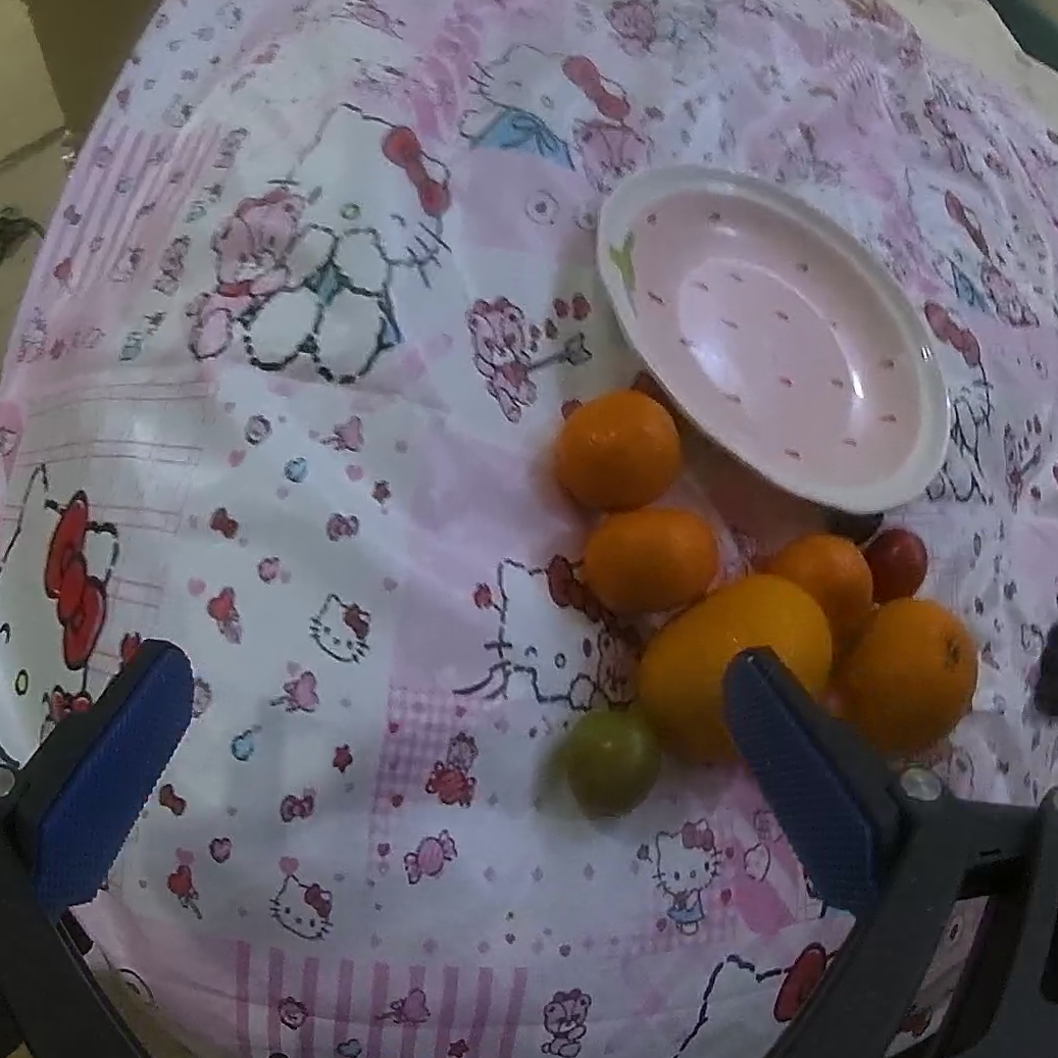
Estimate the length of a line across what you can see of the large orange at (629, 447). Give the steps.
True size ≈ 4.4 cm
Endpoints: (556, 472), (676, 432)
Apparent size = √((676 - 556)² + (472 - 432)²) = 126 px
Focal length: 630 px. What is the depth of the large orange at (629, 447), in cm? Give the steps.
Distance from the camera = focal length · true size / apparent size = 630 · 4.4 / 126 = 22.0 cm
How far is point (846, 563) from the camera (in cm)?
19.1
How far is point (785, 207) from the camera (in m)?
0.293
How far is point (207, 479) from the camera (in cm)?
18.1
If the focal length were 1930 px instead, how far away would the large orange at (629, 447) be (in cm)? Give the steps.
Distance from the camera = focal length · true size / apparent size = 1930 · 4.4 / 126 = 67.4 cm
